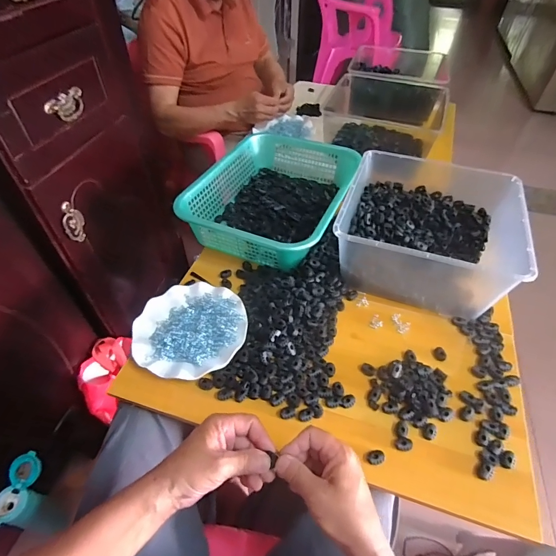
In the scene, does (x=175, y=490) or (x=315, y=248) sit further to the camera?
(x=315, y=248)

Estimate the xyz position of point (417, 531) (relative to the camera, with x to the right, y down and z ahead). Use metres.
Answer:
(0.355, 0.646, 0.896)

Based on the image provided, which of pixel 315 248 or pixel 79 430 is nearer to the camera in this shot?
pixel 315 248

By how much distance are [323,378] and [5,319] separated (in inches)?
23.49

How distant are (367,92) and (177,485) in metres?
1.219

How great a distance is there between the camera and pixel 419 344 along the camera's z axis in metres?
0.579

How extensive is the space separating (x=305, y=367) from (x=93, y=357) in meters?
0.592

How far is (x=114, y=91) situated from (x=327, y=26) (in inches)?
71.63

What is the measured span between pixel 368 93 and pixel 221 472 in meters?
1.195

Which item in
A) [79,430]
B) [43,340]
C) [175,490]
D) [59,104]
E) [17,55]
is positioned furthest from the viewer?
[79,430]

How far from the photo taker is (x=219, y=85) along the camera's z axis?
115.1 centimetres

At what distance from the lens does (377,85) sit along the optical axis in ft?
3.745

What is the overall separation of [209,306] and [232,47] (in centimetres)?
93.6

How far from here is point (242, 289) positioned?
654mm

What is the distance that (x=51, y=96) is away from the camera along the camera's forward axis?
1.963 ft

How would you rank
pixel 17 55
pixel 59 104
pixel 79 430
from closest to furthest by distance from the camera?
pixel 17 55 < pixel 59 104 < pixel 79 430

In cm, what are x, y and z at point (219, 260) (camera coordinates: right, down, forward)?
(-11.8, -3.5, 71.0)

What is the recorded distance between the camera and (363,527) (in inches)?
13.08

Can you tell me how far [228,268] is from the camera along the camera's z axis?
27.34 inches

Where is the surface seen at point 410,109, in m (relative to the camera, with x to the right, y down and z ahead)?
(0.434, -0.551, 1.152)

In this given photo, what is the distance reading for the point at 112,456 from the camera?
495mm

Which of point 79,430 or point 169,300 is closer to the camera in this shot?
point 169,300

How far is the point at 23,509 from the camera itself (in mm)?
689
